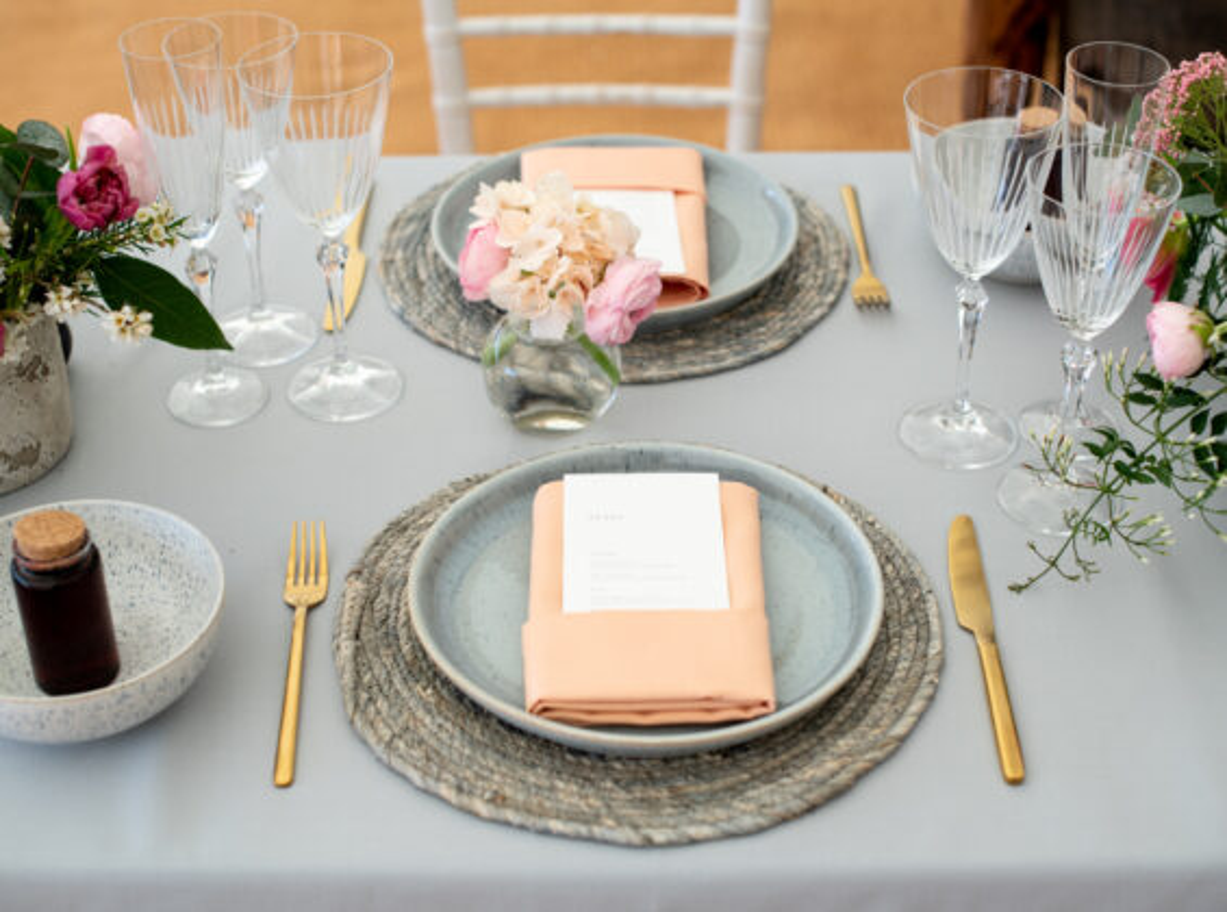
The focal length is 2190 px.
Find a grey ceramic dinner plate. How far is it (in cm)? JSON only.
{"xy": [793, 578], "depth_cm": 126.3}
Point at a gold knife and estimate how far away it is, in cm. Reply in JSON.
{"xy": [984, 639], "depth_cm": 122.1}
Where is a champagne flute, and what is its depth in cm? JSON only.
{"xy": [190, 183], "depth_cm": 132.3}
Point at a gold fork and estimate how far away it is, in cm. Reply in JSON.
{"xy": [300, 602], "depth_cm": 124.5}
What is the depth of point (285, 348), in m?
1.462
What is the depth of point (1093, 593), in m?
1.257
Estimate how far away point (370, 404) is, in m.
1.404
